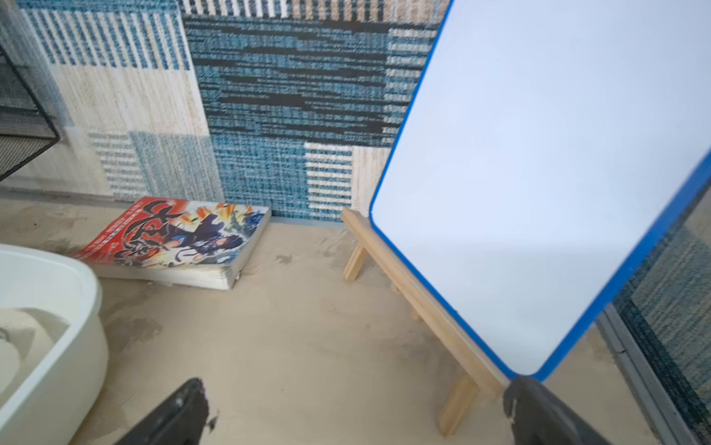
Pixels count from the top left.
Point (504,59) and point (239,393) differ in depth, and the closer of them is point (504,59).
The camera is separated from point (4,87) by 18.2 in.
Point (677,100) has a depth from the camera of 6.2 in.
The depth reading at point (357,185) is 18.9 in.
